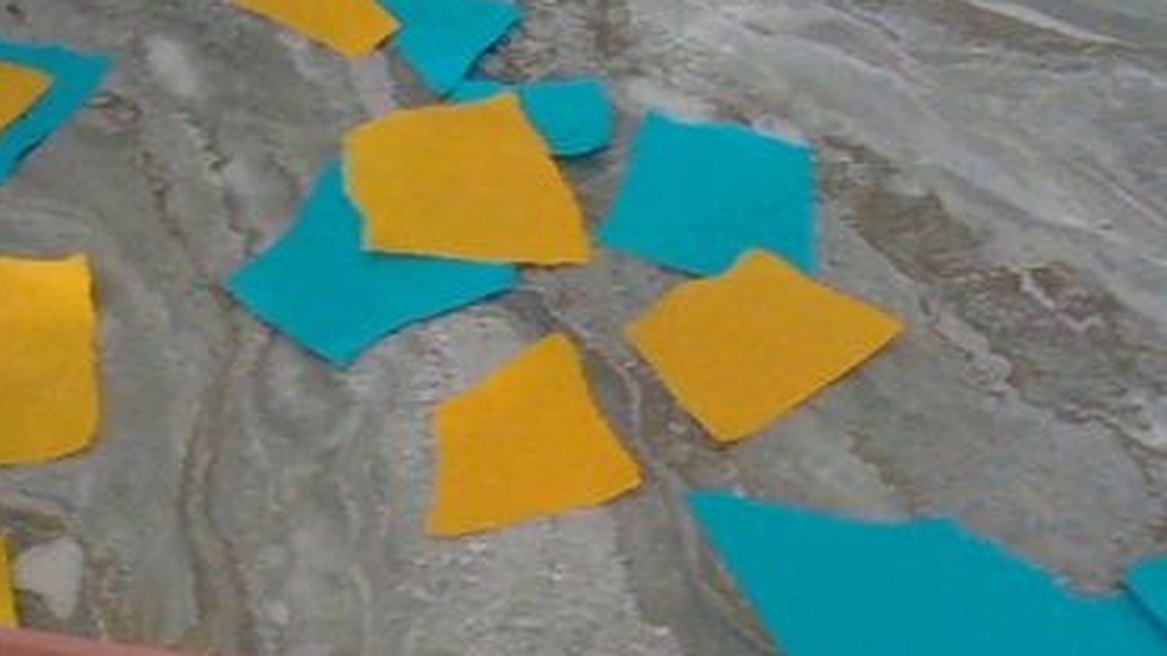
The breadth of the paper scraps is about 6.2 centimetres.
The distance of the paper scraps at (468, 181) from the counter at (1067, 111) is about 17.4 centimetres.
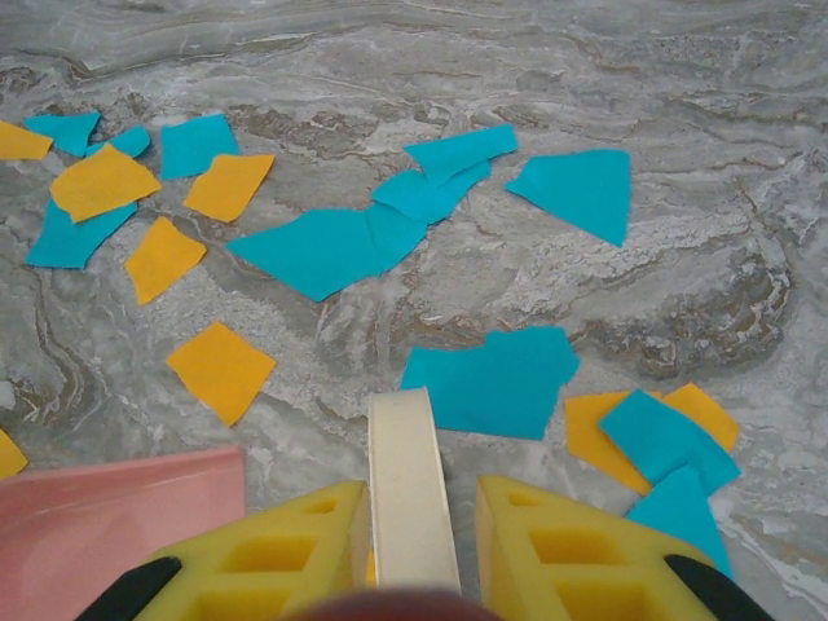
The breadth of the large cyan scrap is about 5.4 centimetres.
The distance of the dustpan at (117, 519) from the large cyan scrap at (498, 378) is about 20.5 centimetres.
